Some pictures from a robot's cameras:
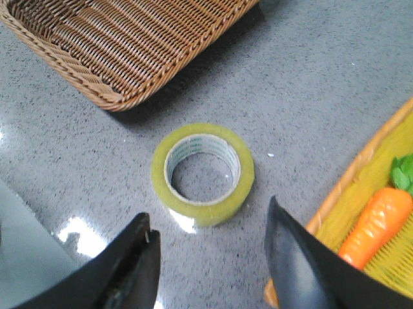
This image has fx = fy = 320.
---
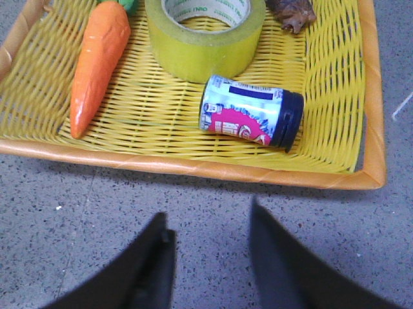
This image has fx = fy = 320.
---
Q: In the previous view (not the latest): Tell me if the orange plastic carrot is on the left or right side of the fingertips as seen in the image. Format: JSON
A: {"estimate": "right"}
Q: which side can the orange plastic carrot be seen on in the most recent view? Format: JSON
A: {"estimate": "left"}
